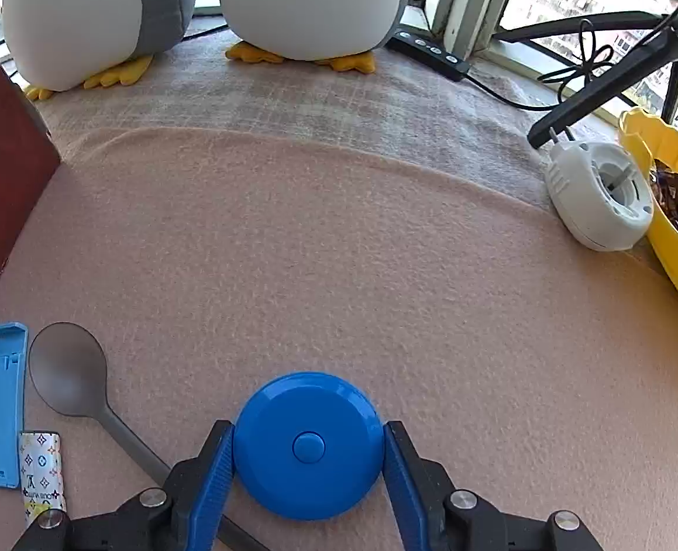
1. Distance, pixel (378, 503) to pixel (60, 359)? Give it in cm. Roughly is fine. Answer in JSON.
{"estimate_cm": 14}
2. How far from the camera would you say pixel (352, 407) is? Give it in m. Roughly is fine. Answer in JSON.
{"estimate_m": 0.11}
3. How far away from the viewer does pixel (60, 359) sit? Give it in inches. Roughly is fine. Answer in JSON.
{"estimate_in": 4}
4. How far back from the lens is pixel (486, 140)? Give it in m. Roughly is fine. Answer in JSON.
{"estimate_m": 0.21}
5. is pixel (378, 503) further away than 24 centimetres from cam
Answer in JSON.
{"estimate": false}
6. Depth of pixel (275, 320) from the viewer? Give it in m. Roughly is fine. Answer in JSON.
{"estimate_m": 0.14}
